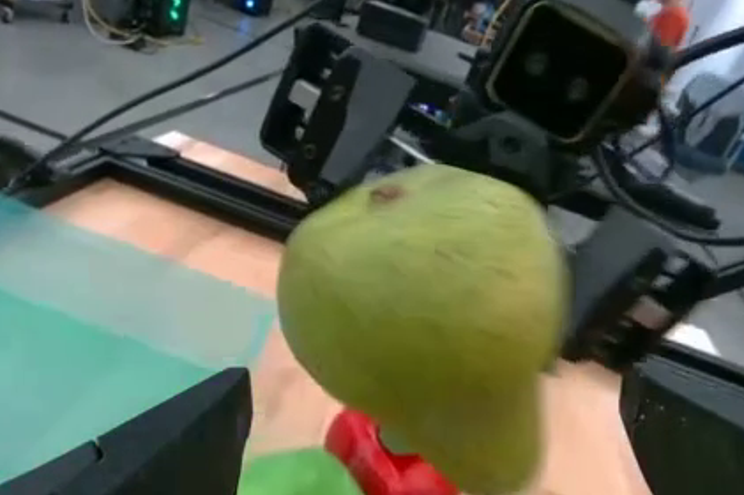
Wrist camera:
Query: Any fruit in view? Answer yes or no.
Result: Yes
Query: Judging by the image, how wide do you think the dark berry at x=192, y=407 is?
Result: I can't find the dark berry in this picture.
